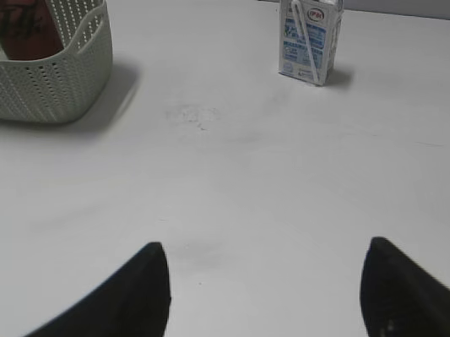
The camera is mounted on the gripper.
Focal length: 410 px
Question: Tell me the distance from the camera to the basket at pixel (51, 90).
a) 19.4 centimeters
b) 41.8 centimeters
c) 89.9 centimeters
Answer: b)

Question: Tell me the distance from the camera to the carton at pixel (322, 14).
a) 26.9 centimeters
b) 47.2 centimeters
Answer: b)

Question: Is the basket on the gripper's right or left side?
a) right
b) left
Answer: b)

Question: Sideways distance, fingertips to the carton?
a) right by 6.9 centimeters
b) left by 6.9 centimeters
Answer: a)

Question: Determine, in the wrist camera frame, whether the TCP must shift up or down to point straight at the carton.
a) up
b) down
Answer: a)

